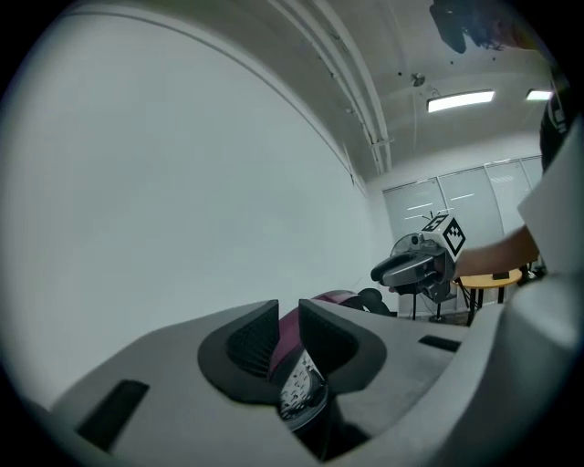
<question>Can you tell how far the point at (x=364, y=281) is from the camera?</question>
<answer>114.6 cm</answer>
<question>Can you tell how far the point at (x=358, y=192) is from the camera?</question>
<answer>168.4 cm</answer>
<question>Can you tell how far the point at (x=389, y=197) is from the camera?</question>
<answer>232.2 cm</answer>
<question>Can you tell how far the point at (x=404, y=189) is from the camera?</question>
<answer>215.5 cm</answer>
<question>Can you tell how far the point at (x=236, y=239) is from the camera?</question>
<answer>29.4 cm</answer>
